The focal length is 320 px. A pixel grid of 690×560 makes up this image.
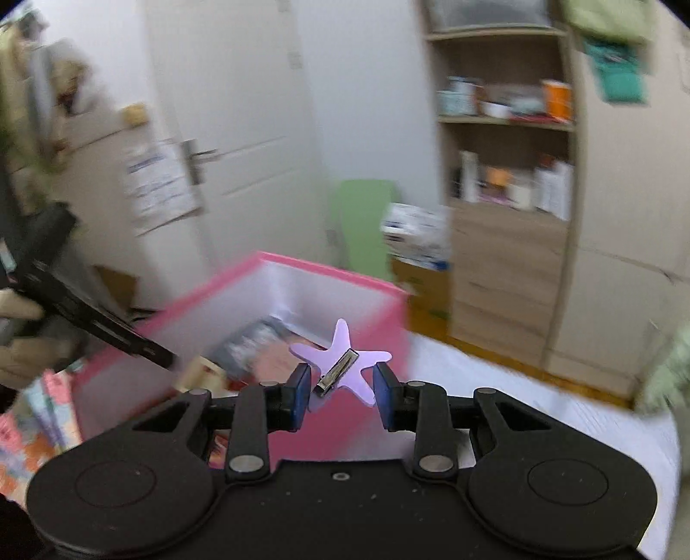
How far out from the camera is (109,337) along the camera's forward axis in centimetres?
22.1

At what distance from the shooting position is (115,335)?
0.742ft

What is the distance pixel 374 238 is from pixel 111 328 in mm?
1569

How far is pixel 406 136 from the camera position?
1301 mm

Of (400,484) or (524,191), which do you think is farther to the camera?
(524,191)

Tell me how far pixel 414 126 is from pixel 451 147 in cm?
34.1

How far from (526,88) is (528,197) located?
42.4 cm

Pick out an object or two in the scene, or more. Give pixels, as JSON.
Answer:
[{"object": "lilac star-shaped hair clip", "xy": [342, 362]}]

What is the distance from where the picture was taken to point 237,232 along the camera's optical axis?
1398 mm

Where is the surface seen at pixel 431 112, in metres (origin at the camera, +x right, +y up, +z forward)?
(0.386, 0.801, 1.166)

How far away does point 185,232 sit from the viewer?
1198 millimetres

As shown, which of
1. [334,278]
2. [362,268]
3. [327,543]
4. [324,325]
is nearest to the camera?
[327,543]

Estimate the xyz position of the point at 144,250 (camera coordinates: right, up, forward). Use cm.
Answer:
(-77.2, 19.2, 107.8)

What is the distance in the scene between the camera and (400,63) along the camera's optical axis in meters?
1.10

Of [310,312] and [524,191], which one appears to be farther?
[524,191]

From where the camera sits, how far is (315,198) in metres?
1.70

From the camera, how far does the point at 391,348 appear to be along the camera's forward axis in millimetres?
288

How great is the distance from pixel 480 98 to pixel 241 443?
46.73 inches
